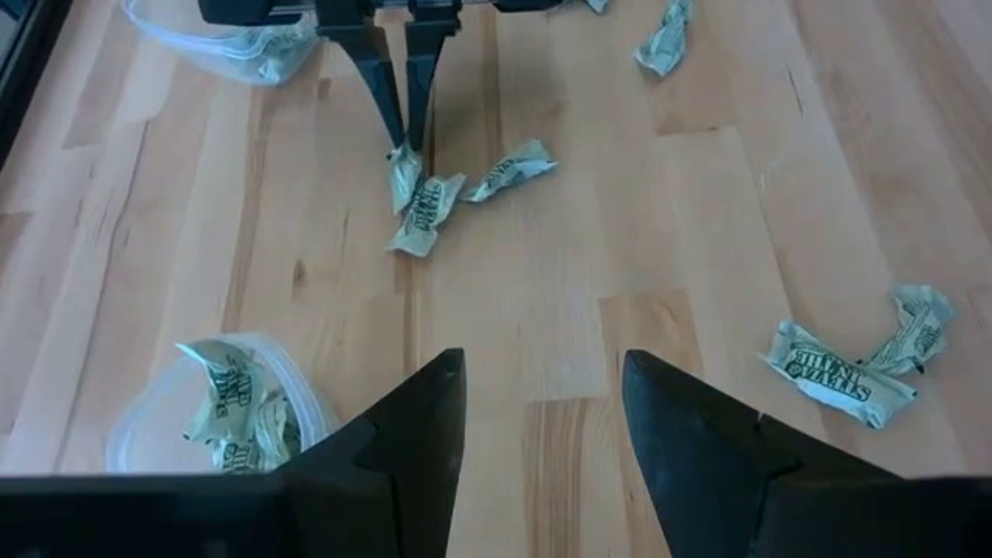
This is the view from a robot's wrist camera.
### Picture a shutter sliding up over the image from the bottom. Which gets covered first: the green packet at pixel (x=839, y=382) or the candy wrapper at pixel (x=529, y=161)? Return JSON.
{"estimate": "the green packet"}

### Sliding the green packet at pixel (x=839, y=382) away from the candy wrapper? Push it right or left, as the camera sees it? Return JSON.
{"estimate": "right"}

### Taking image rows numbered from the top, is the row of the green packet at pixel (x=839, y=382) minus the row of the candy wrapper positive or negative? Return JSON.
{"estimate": "positive"}

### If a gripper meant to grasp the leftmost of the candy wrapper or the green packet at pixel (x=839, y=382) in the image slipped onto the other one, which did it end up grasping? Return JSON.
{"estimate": "the green packet"}

